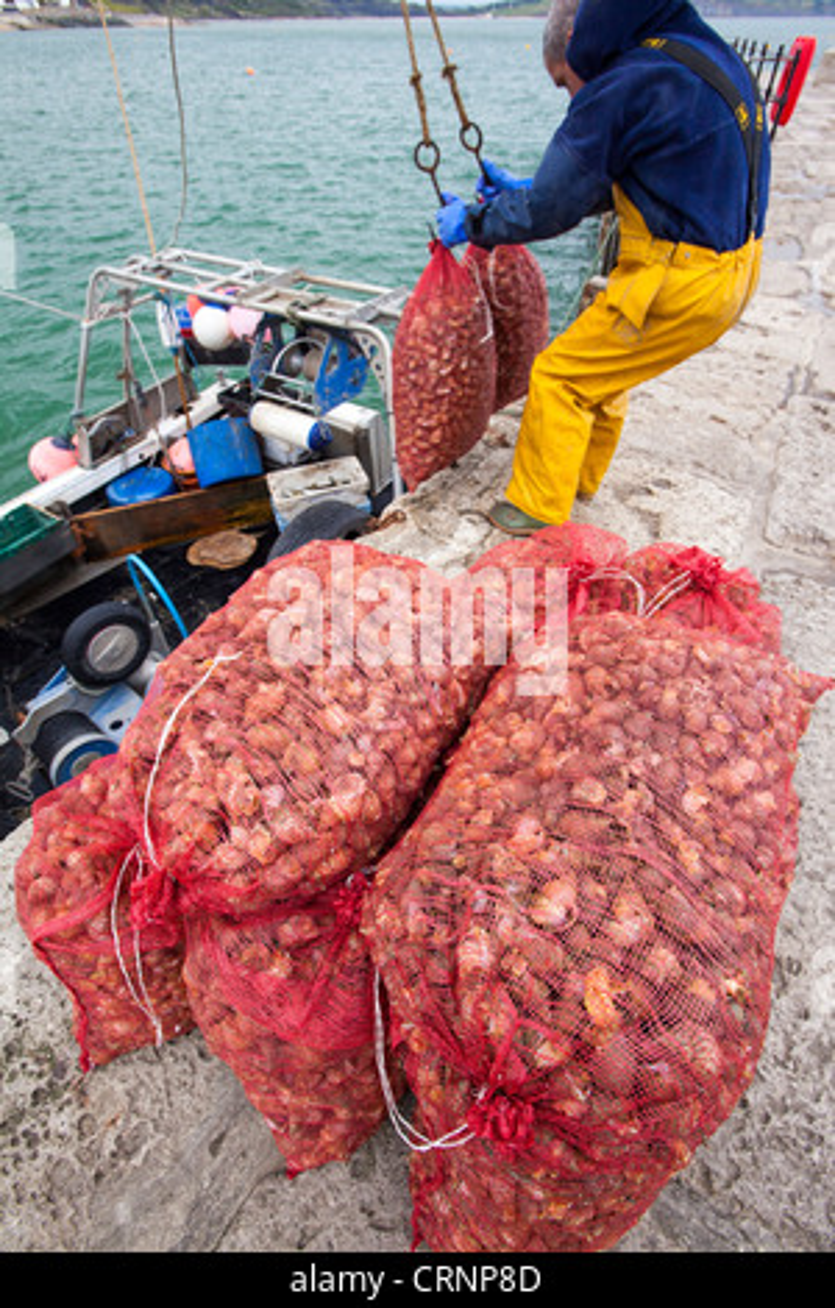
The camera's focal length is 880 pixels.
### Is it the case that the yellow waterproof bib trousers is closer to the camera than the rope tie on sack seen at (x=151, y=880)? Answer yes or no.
No

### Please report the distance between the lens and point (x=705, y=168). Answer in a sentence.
The z-distance from the camera to point (x=705, y=168) is 1.8 m.

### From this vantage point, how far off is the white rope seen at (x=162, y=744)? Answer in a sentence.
The white rope seen at (x=162, y=744) is at a depth of 1.2 m.

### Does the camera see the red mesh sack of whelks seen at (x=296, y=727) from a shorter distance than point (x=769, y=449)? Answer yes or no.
Yes

